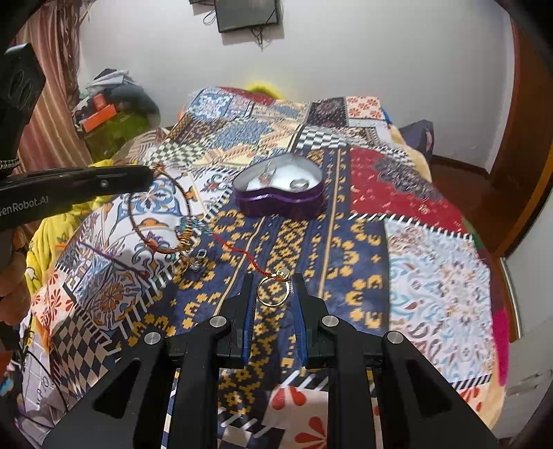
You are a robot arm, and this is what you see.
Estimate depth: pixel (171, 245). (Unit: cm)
Roughly 20.4 centimetres.

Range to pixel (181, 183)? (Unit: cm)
Roughly 30.3 centimetres.

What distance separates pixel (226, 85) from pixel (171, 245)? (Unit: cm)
Roughly 147.8 centimetres.

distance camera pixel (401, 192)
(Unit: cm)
Roughly 21.7 centimetres.

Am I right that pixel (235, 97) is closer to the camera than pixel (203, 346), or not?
Nope.

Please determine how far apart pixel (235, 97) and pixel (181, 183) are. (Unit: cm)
Roughly 49.5 centimetres.

